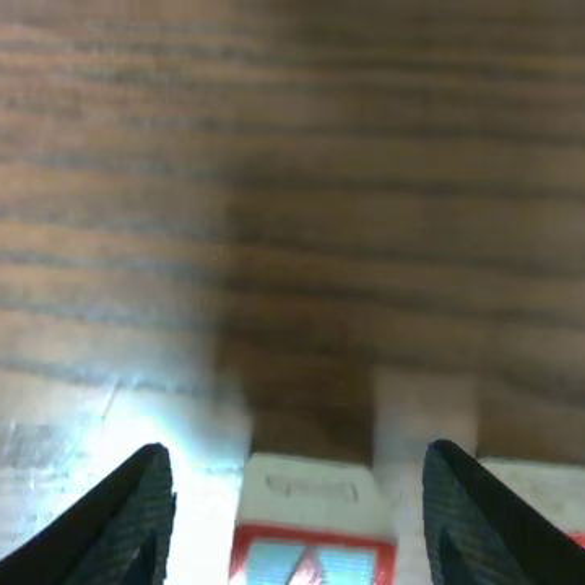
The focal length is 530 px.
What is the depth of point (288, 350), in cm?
12.1
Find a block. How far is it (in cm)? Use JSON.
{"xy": [316, 537], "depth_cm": 9.2}
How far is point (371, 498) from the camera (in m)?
0.107
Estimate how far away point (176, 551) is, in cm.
12.4
